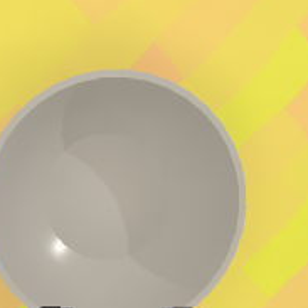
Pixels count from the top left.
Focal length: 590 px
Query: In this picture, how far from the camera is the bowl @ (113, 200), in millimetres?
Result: Somewhere near 262 mm.
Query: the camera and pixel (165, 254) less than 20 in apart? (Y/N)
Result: Y
